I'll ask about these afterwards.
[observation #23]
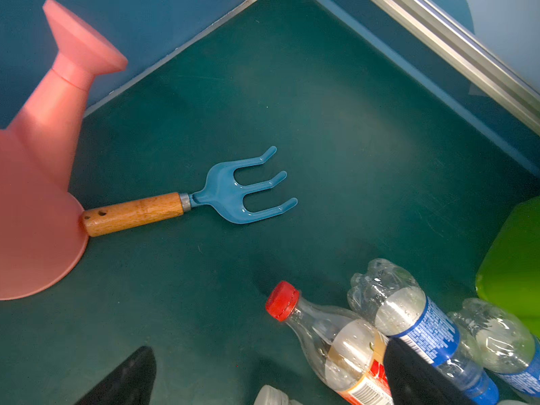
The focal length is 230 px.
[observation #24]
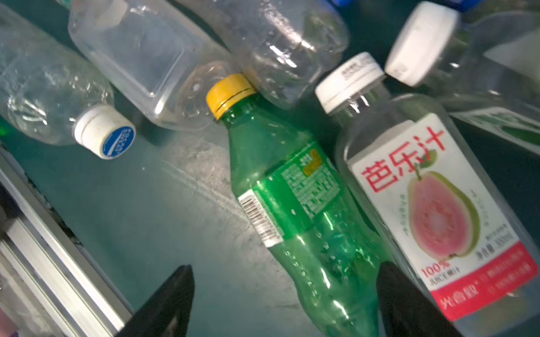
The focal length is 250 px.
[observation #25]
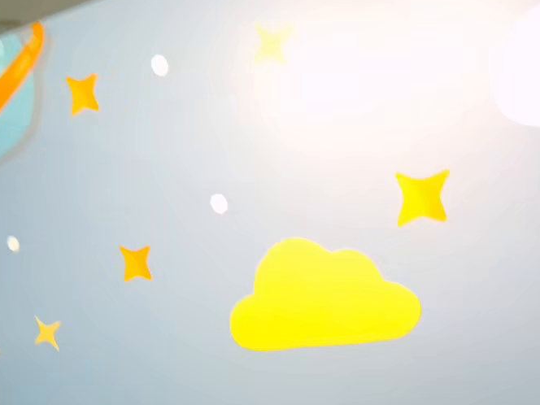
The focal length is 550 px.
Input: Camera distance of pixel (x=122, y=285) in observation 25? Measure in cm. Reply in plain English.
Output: I'd estimate 77.6 centimetres.
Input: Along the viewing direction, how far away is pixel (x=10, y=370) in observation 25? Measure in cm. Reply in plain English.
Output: 89.1 centimetres or so.
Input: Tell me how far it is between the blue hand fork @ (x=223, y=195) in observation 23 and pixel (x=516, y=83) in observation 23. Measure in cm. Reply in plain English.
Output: roughly 42.8 centimetres
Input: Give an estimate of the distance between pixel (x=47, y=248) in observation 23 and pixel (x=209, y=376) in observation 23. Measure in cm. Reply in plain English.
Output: Somewhere around 15.3 centimetres.
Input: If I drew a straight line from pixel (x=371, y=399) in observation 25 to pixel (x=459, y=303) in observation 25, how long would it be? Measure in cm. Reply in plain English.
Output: About 16.2 centimetres, straight-line.
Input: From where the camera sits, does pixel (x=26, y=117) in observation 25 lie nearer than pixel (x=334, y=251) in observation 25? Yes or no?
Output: No
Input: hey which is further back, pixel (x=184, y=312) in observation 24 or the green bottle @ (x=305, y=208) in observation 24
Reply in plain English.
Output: It would be the green bottle @ (x=305, y=208) in observation 24.
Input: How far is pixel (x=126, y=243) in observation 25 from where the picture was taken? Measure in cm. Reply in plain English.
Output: Its depth is about 76.1 centimetres.
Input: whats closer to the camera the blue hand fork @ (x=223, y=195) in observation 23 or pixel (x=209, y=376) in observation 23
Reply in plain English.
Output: pixel (x=209, y=376) in observation 23
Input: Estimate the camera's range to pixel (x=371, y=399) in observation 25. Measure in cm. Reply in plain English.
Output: I'd estimate 64.6 centimetres.
